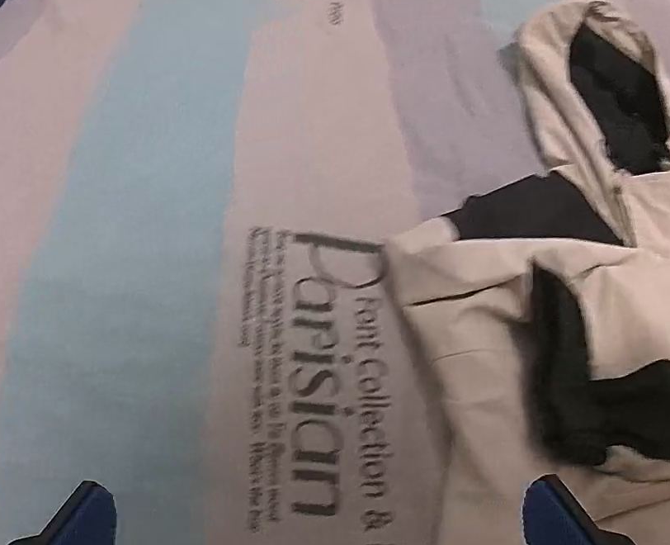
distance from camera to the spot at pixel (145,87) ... 441 millimeters.
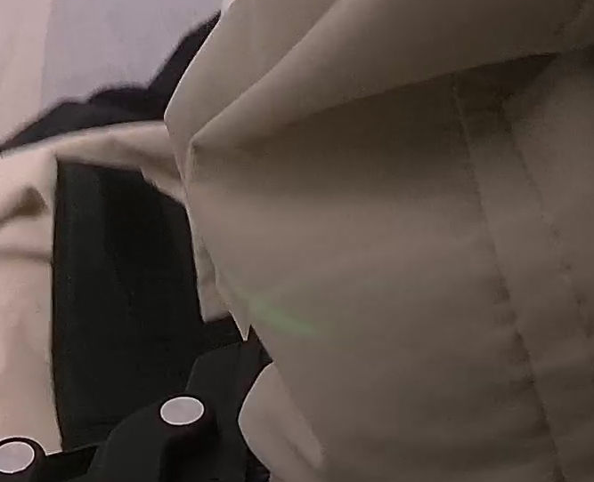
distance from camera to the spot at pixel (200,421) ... 80 millimeters.
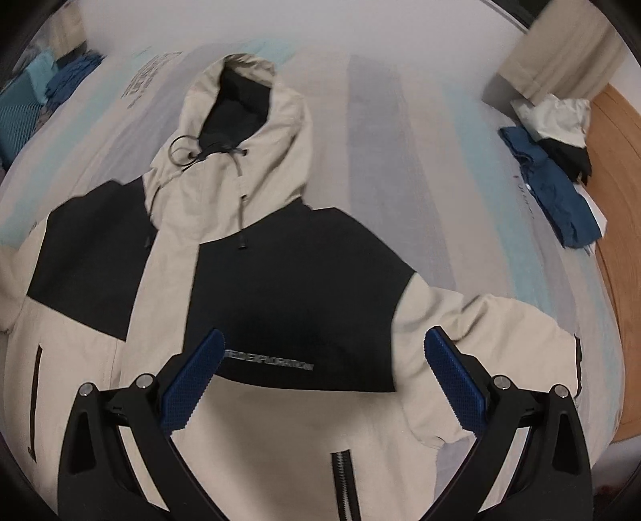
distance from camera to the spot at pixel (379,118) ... 428 millimeters.
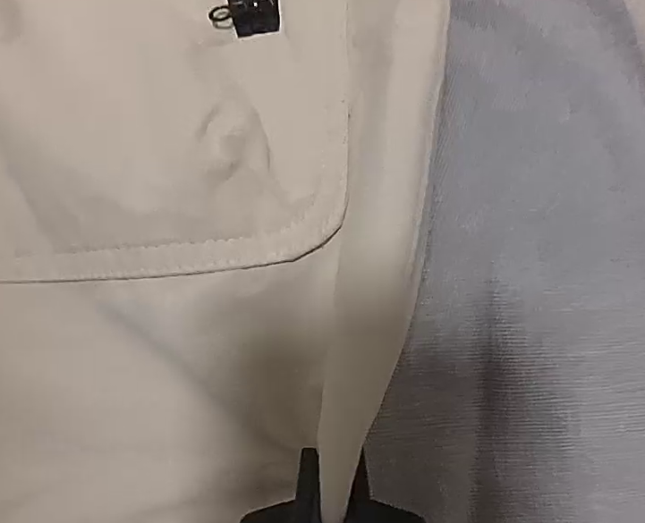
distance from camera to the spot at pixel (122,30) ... 168 millimeters.
